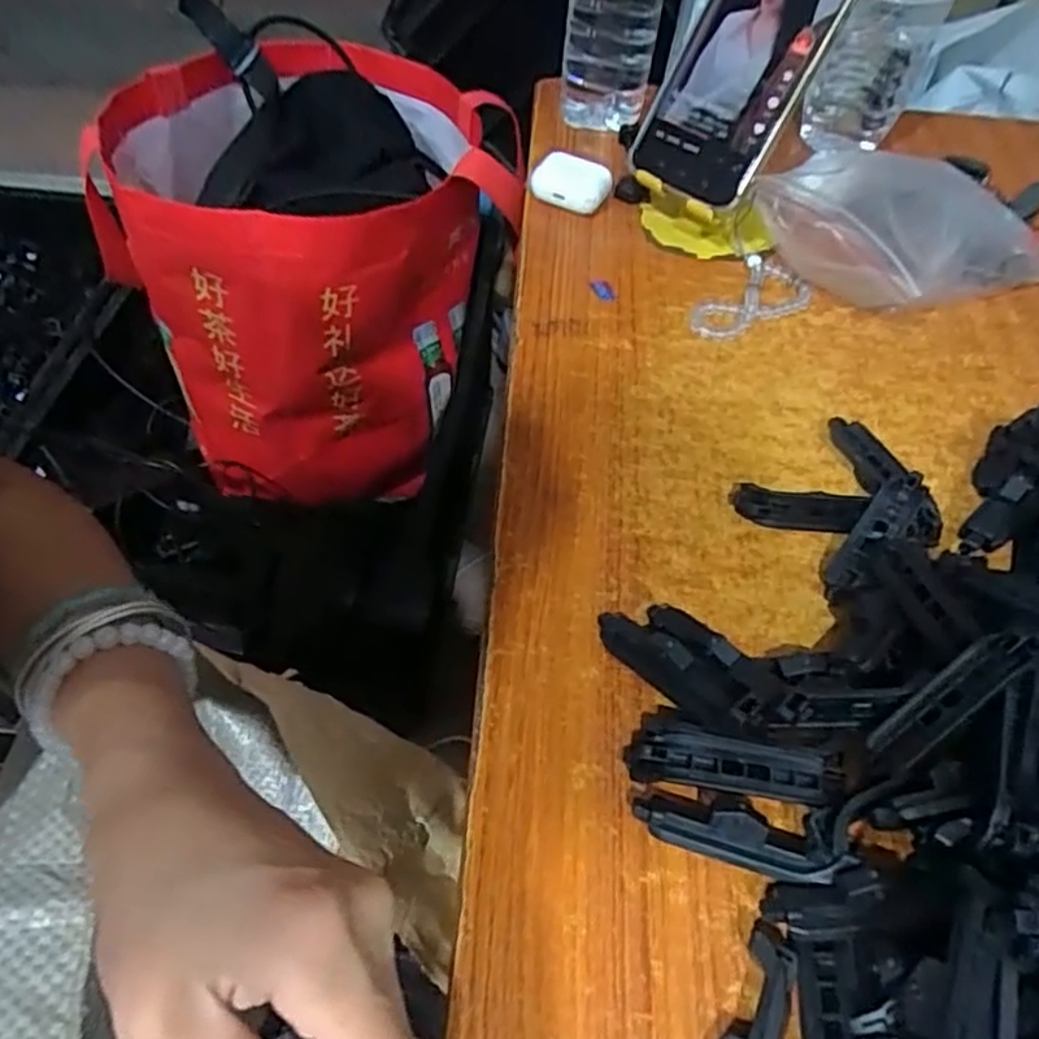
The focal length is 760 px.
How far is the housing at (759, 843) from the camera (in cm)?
26.3
